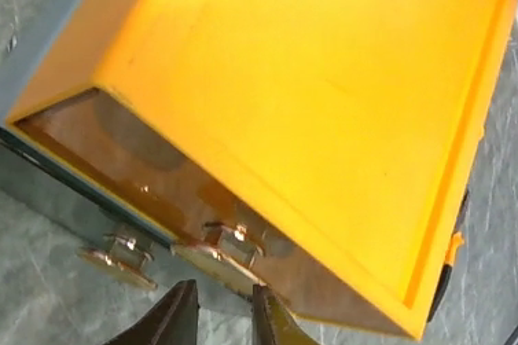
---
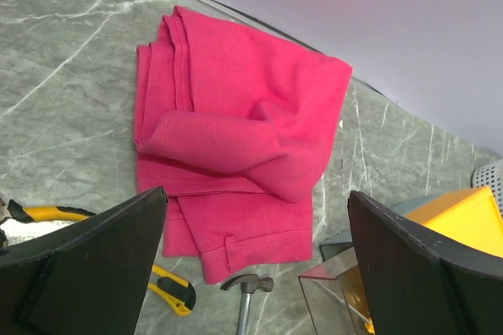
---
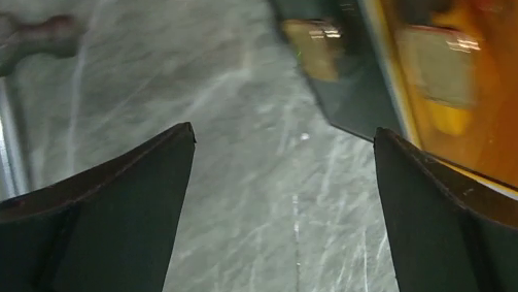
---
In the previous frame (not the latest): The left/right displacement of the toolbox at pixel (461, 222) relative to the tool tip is 261 mm to the right.
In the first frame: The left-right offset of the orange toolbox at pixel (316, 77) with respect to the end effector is 28 mm to the right.
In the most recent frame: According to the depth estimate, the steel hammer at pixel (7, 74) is 153 mm from the camera.
